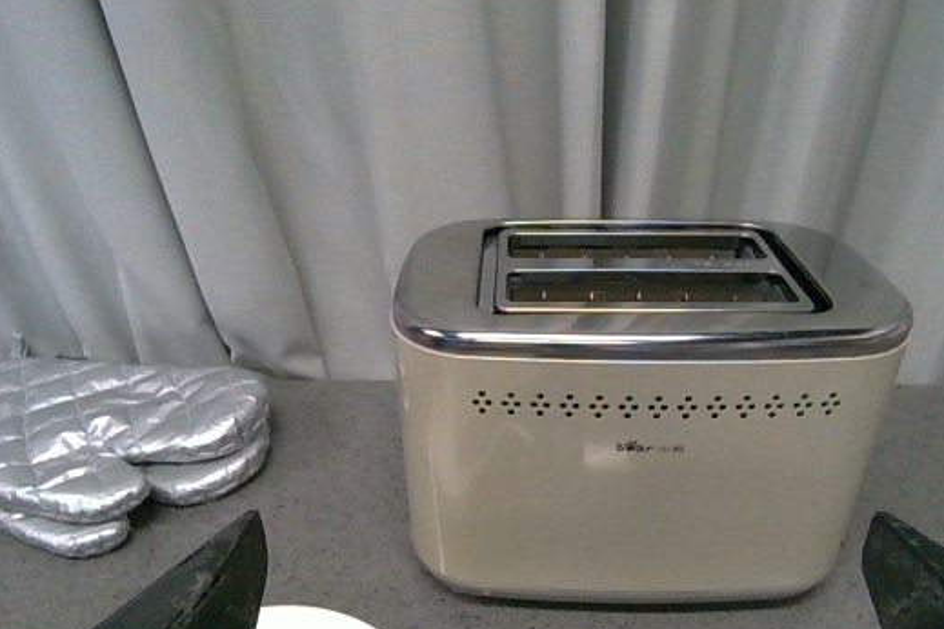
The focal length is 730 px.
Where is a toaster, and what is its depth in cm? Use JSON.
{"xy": [646, 400], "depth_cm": 32.7}
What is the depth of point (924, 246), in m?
0.572
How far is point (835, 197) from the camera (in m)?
0.569
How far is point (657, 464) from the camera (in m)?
0.347
